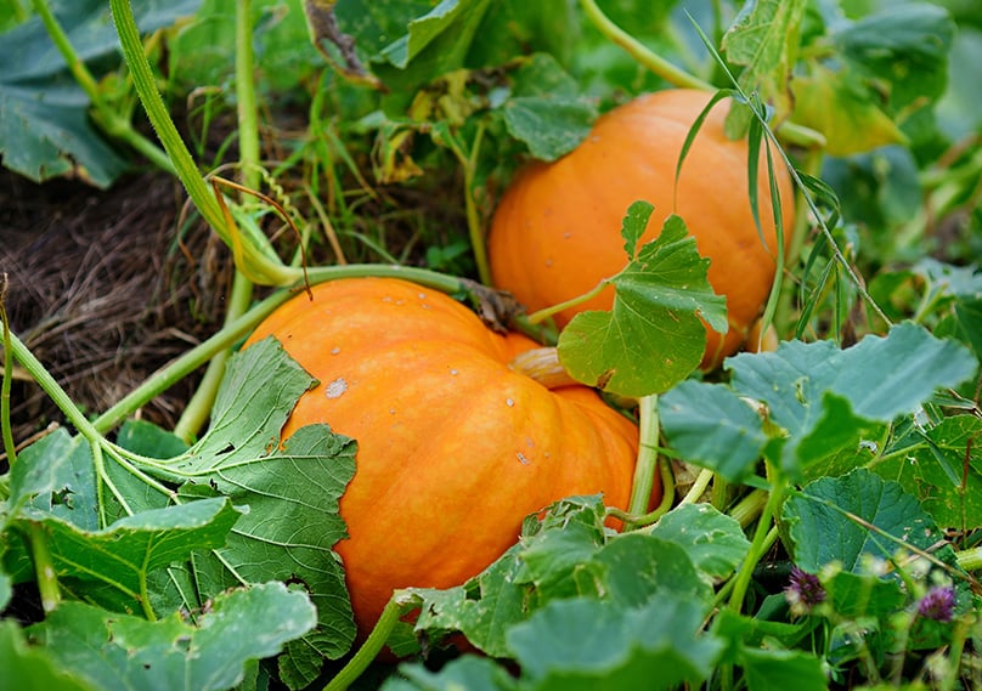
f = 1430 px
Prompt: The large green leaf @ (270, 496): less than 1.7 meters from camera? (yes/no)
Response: yes

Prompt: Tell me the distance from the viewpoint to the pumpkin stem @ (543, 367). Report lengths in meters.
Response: 1.15 meters

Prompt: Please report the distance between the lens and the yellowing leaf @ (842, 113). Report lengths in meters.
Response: 1.40 meters

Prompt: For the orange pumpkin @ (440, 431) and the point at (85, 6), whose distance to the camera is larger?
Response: the point at (85, 6)

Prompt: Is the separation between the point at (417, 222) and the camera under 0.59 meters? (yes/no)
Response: no

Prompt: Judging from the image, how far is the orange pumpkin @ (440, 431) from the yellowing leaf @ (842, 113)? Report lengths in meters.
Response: 0.60 meters

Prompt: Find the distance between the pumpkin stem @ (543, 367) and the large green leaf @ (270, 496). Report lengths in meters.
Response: 0.25 meters

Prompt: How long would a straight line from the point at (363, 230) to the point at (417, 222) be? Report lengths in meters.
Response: 0.06 meters

